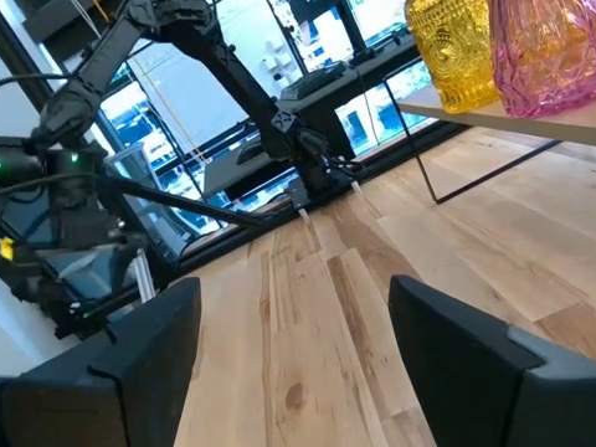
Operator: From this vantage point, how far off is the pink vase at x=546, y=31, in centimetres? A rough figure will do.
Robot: 22
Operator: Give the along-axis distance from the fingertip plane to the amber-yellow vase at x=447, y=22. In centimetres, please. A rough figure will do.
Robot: 25
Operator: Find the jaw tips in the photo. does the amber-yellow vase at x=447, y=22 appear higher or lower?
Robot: higher
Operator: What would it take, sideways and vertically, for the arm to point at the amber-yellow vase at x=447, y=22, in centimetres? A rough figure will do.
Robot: 14 to the right / 9 up
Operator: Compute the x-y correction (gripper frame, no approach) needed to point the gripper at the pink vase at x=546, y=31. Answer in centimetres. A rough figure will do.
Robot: 15 to the right / 8 up
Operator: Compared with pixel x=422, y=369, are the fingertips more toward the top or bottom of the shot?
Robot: top
